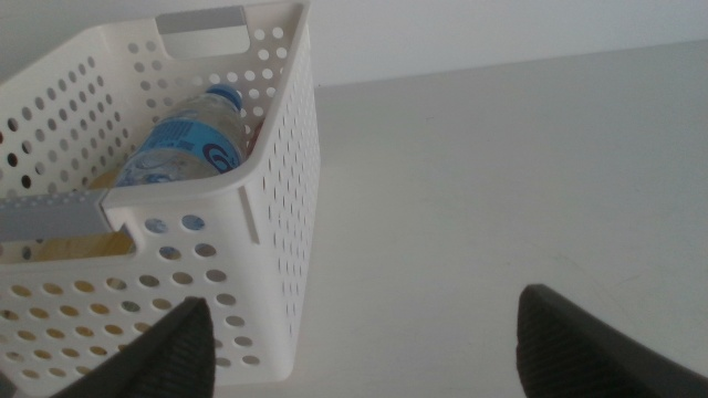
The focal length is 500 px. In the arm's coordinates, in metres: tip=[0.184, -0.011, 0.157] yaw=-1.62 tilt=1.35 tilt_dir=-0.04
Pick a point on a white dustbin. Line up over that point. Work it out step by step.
White dustbin: at (271, 221)
Going straight down, the gripper lands: below the image
Gap right in the image: about -0.044 m
Gap up in the image: about 0.106 m
Image right, in the arm's axes = (cos(yaw), sin(yaw)) = (cos(-1.62), sin(-1.62)) = (-0.049, -0.999)
Image up, in the arm's axes = (-sin(yaw), cos(yaw)) = (0.999, -0.049)
Move = gap right * image right + gap up * image up = -0.044 * (-0.049, -0.999) + 0.106 * (0.999, -0.049) = (0.108, 0.039) m
Target = tip + move = (0.184, -0.011) + (0.108, 0.039) = (0.292, 0.028) m
Length of the move = sqrt(0.108^2 + 0.039^2) = 0.115 m
Already lined up (within 0.02 m)? 0.115 >= 0.02, so no
